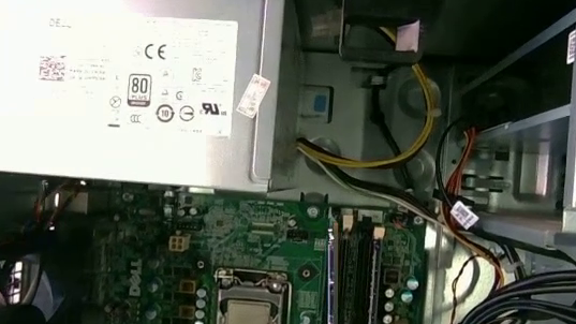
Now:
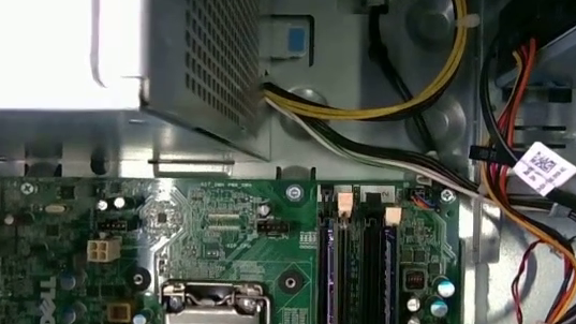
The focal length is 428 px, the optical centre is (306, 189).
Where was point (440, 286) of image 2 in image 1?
[408, 282]
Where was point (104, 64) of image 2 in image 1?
[254, 173]
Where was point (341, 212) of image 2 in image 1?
[345, 228]
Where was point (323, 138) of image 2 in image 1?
[335, 177]
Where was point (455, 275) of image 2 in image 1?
[420, 275]
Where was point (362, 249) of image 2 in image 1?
[356, 253]
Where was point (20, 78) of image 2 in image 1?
[217, 176]
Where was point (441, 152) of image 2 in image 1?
[416, 190]
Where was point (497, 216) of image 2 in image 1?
[452, 236]
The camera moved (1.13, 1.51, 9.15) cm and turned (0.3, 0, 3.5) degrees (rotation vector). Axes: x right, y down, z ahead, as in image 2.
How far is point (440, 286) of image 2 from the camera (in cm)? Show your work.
Match in image 1: (408, 282)
Lens distortion: small
Without the rotation = (408, 282) rotated by (-0.3, 0, -3.5) degrees = (414, 278)
Parallax in x = 414 - 440 = -26 px
Pixels from centre = 414 - 306 = 108 px
Depth = (focal length * move right - pixels from centre * move ahead) / parallax = (428 * 1.13 - 108 * 9.15) / (-26) = (483.64 - 988.2) / (-26) = -504.56 / (-26) = 19.4 cm
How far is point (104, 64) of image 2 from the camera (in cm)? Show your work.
Match in image 1: (254, 173)
Lens distortion: small
Without the rotation = (254, 173) rotated by (-0.3, 0, -3.5) degrees = (253, 178)
Parallax in x = 253 - 104 = 149 px
Pixels from centre = 253 - 306 = -53 px
Depth = (focal length * move right - pixels from centre * move ahead) / parallax = (428 * 1.13 - (-53) * 9.15) / 149 = (483.64 - (-484.95)) / 149 = 968.59 / 149 = 6.5 cm
